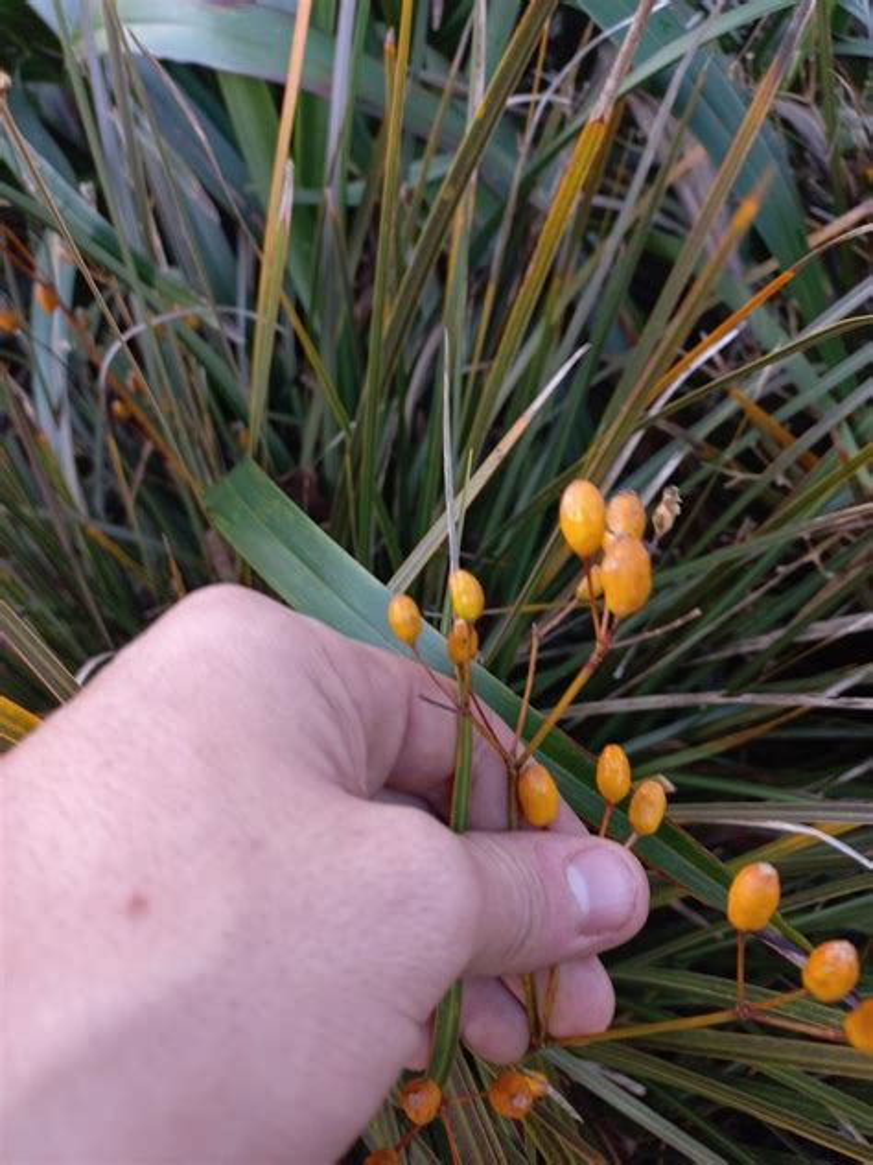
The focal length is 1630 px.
Query: I want to know how far the spot at (680,609) is from the camera.
a. 70.0 centimeters b. 113.0 centimeters c. 43.4 centimeters d. 26.9 centimeters
Result: c
Query: Which has the larger depth value, the spot at (838,782) or the small green stem branch seen at (568,697)?
a. the spot at (838,782) b. the small green stem branch seen at (568,697)
Result: a
Query: Guess how far the green plant stem seen at (457,823) is from the lens.
a. 31.9 centimeters b. 132.8 centimeters c. 15.6 centimeters d. 65.1 centimeters
Result: a
Query: Which lies at a shorter distance from the camera: the spot at (706,870) or the yellow-orange seed pod seen at (627,576)?
a. the spot at (706,870) b. the yellow-orange seed pod seen at (627,576)
Result: b
Query: Tell me the distance from the viewpoint to the spot at (446,946).
a. 20.3 centimeters b. 13.7 centimeters c. 30.0 centimeters d. 9.3 centimeters
Result: c
Query: Work out how far the yellow-orange seed pod seen at (627,576) is from the small green stem branch seen at (568,697).
a. 1.2 centimeters b. 2.4 centimeters
Result: b
Query: How far are the spot at (838,782) and the green plant stem seen at (457,823) from each other?
a. 14.7 centimeters b. 7.9 centimeters c. 4.3 centimeters
Result: a
